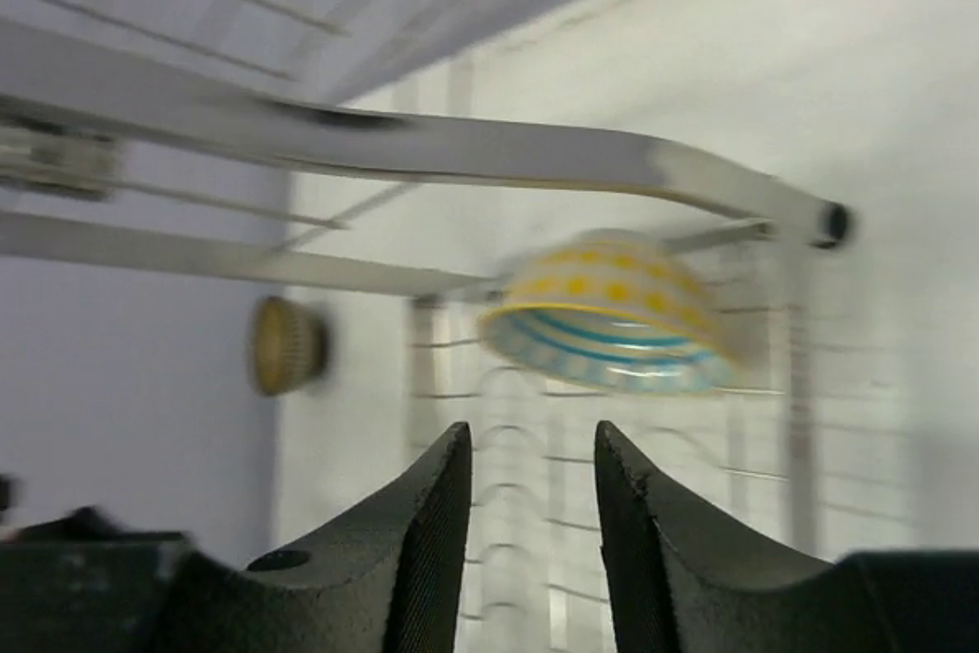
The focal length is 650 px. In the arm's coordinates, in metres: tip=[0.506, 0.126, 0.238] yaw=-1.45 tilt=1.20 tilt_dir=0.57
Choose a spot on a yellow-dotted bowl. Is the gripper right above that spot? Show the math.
Yellow-dotted bowl: pixel (605, 292)
Where the gripper would land: (898, 418)
Gap right in the image ~ -0.056 m
Gap up in the image ~ 0.049 m
Image right, in the arm's axes = (cos(yaw), sin(yaw)) = (cos(-1.45), sin(-1.45)) = (0.121, -0.993)
Image up, in the arm's axes = (-sin(yaw), cos(yaw)) = (0.993, 0.121)
Move = gap right * image right + gap up * image up = -0.056 * (0.121, -0.993) + 0.049 * (0.993, 0.121) = (0.042, 0.062) m
Target = tip + move = (0.506, 0.126) + (0.042, 0.062) = (0.548, 0.188) m
Length of the move = sqrt(0.042**2 + 0.062**2) = 0.075 m
Lined up (within 0.02 m)? 0.075 >= 0.02, so no
